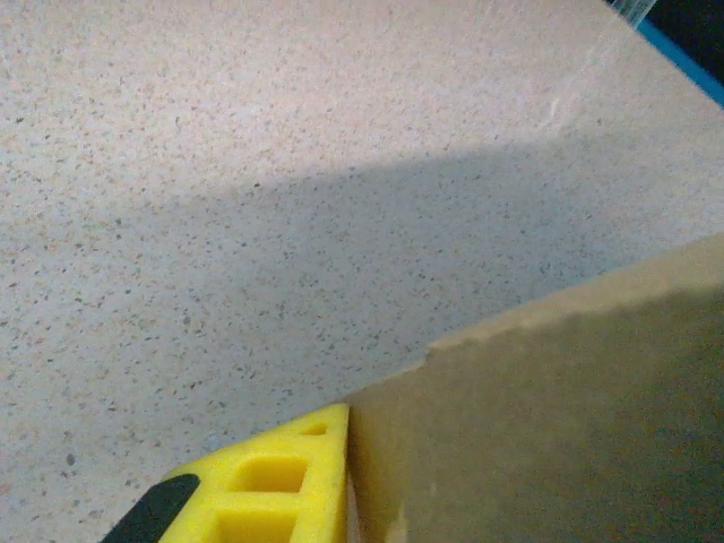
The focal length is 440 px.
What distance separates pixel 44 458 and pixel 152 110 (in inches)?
9.84

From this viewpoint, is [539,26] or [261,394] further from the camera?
[539,26]

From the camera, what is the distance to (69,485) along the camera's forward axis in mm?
202

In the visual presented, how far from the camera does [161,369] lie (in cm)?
23.8

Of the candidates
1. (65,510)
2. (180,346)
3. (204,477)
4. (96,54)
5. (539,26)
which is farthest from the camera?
(539,26)

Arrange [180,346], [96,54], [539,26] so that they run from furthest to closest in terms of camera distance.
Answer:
1. [539,26]
2. [96,54]
3. [180,346]

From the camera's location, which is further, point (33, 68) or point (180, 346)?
point (33, 68)

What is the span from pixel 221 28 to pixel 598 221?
385 mm

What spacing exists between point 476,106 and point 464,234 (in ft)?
0.542

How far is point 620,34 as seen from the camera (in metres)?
0.587

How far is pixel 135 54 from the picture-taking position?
366 millimetres

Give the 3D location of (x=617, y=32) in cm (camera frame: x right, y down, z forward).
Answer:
(34.4, -32.1, 58.7)

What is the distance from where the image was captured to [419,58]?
451 mm

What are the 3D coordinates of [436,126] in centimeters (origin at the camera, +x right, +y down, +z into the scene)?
(6.7, -13.1, 39.8)

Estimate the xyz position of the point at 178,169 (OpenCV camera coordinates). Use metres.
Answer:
(-0.131, -0.072, 0.312)

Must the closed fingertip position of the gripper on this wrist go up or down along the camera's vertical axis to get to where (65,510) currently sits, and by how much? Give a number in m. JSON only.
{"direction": "down", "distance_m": 0.074}

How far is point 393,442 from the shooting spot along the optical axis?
7.3 centimetres

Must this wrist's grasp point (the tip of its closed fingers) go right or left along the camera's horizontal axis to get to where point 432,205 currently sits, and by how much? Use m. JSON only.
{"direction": "right", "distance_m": 0.054}

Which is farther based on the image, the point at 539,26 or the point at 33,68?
the point at 539,26

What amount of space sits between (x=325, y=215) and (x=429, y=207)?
83mm

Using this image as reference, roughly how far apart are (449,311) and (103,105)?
298 mm

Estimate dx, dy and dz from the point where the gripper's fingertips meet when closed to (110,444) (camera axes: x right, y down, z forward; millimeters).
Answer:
(-125, 51, 121)

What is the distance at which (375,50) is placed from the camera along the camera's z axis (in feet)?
1.452

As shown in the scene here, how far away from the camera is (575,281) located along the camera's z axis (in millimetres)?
334

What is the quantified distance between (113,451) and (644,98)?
2.001ft

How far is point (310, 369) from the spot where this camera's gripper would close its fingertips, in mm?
166

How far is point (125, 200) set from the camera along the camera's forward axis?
289 millimetres
